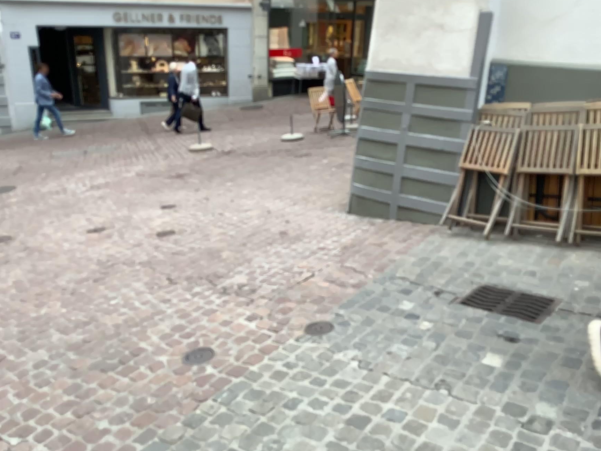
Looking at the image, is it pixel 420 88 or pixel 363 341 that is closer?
pixel 363 341

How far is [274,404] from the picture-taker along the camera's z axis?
2522mm

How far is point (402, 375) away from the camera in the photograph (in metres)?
2.65

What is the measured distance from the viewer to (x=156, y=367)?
2.94m

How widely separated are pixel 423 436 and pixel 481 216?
267cm

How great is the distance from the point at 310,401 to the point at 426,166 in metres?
2.90

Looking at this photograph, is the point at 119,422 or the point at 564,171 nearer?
the point at 119,422

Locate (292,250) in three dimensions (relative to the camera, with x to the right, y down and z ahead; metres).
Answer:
(-0.06, 0.20, 4.57)

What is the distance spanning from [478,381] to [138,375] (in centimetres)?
170

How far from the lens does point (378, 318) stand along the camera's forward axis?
325 cm

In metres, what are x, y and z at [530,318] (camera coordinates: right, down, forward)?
(1.29, 0.52, 3.10)

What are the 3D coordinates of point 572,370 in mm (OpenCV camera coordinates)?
(1257, 670, 2565)

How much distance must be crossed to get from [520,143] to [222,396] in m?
3.03

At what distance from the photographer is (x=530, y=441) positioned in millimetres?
2138

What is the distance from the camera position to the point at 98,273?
4458 mm

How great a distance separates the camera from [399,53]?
4.94 m

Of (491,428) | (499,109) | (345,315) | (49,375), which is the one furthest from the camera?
(499,109)

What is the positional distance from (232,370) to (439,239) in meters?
2.28

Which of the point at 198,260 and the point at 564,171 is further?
the point at 198,260

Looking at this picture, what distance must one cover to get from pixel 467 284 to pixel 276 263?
4.77 ft

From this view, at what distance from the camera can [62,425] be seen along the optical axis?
2.52m

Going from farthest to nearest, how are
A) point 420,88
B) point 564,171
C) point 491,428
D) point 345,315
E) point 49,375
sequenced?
1. point 420,88
2. point 564,171
3. point 345,315
4. point 49,375
5. point 491,428

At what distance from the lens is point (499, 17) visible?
4415 millimetres
